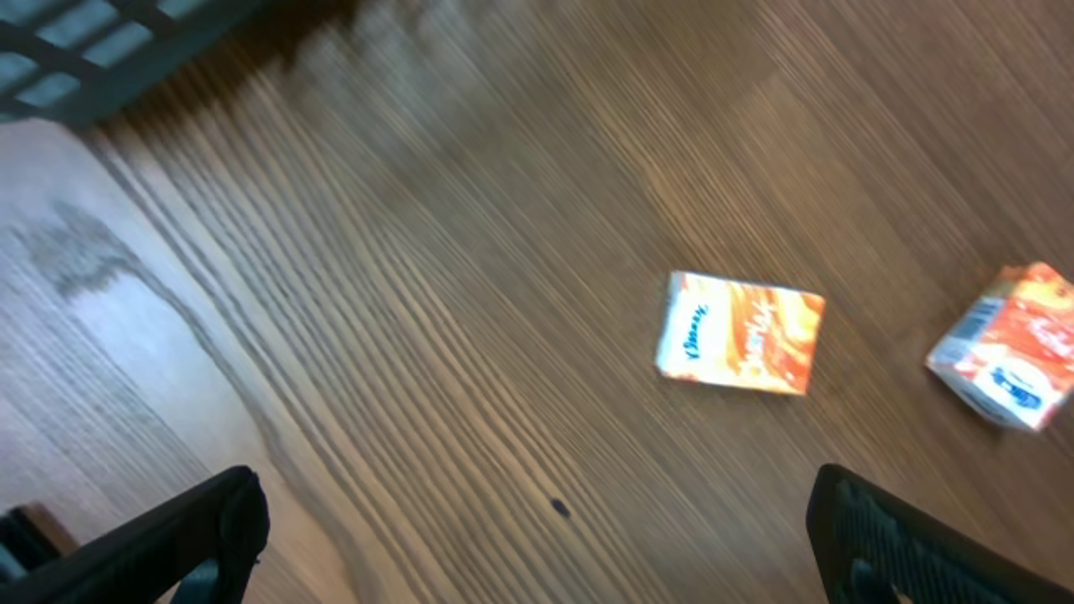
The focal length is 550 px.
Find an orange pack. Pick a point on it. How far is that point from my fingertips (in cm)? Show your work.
Where the fingertips would meet: pixel (532, 495), depth ≈ 9.5 cm
Orange pack: pixel (740, 326), depth ≈ 26.4 cm
Forward = object depth - fingertip depth = 26.4 - 9.5 = 16.9 cm
Right of the fingertips ≈ 9.9 cm
Down from the fingertips ≈ -2.3 cm
Straight-line distance = √(forward² + right² + down²) = √(16.9² + 9.9² + (-2.3)²) = 19.7 cm
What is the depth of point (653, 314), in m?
0.291
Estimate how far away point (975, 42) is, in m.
0.298
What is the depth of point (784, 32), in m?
0.291
